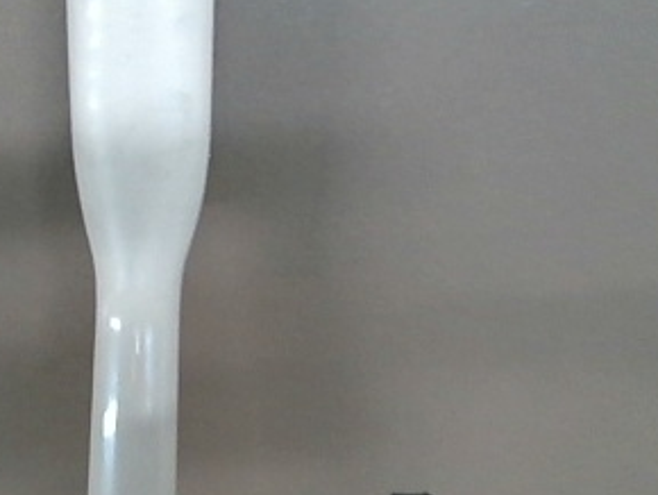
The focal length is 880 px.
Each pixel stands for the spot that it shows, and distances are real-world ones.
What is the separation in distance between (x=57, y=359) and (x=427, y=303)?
0.125 metres

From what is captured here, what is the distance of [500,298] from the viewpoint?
0.297 m

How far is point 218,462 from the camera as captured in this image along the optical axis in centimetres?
30.6

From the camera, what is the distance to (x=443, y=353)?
11.85 inches

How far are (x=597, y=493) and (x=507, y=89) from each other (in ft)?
0.467

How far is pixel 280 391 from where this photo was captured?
0.300 m

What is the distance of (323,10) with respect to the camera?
0.874ft

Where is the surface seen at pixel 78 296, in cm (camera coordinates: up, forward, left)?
(-1.6, 28.6, 8.4)

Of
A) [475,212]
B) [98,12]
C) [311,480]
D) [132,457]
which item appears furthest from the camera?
[311,480]

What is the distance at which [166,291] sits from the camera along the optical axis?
0.248 metres

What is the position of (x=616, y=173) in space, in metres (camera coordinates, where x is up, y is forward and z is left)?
(0.023, 0.289, -0.088)

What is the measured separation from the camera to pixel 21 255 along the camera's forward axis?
0.281 meters

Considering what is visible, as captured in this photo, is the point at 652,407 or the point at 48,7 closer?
the point at 48,7

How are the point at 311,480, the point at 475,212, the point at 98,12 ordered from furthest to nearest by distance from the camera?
the point at 311,480 → the point at 475,212 → the point at 98,12

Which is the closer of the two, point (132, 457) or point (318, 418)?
point (132, 457)

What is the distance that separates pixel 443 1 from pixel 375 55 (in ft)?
0.084

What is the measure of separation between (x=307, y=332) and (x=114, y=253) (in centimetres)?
8.1

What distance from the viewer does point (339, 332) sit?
0.971 feet

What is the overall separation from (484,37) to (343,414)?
0.429ft

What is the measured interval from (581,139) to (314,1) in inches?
3.68

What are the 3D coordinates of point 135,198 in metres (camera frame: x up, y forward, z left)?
(0.013, 0.232, 0.052)

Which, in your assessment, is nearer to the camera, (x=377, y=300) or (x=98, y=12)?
(x=98, y=12)

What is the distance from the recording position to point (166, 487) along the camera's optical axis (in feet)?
0.833
